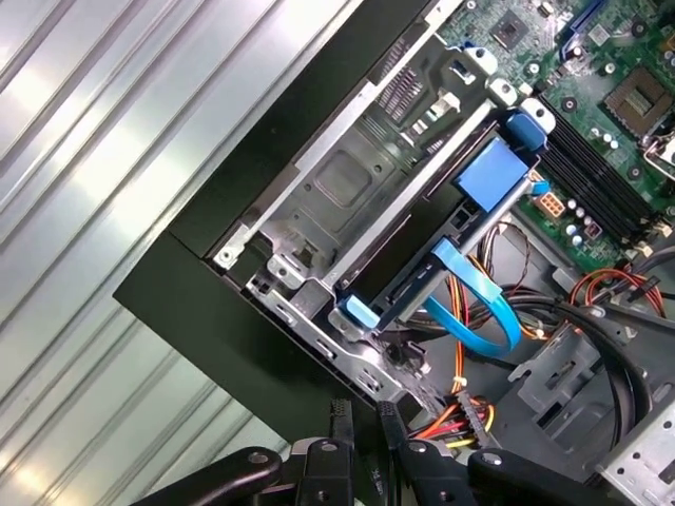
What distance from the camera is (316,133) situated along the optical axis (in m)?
0.162

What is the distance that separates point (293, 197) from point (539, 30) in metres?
0.226

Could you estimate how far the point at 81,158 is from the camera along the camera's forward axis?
1.079ft

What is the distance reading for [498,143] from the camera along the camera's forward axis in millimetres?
178

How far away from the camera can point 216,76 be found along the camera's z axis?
325mm

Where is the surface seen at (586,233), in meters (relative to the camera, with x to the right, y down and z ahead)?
(0.193, -0.020, 0.321)

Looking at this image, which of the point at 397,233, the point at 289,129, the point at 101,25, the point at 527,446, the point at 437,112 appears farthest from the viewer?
the point at 101,25

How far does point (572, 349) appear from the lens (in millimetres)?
294

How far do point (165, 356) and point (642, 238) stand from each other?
39.0cm

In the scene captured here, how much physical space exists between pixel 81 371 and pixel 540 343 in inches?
15.08

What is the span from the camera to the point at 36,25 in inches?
12.43

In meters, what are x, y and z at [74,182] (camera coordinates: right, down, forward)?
(-0.211, -0.061, 0.331)

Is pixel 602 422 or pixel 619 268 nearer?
pixel 602 422

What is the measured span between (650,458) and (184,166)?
1.131ft

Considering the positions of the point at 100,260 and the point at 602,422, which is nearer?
the point at 602,422

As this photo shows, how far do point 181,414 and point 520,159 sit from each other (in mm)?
325

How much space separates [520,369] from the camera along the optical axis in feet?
0.966

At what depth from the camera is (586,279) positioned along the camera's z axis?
0.337 m

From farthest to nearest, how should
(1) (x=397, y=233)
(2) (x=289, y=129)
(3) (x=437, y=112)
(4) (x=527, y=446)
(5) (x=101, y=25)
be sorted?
(5) (x=101, y=25) > (4) (x=527, y=446) > (3) (x=437, y=112) > (1) (x=397, y=233) > (2) (x=289, y=129)

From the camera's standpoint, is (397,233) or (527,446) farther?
(527,446)

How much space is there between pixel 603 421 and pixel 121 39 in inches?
16.92

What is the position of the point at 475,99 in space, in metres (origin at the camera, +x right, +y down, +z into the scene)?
(0.063, -0.073, 0.189)

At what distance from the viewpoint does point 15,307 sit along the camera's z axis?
1.119 ft
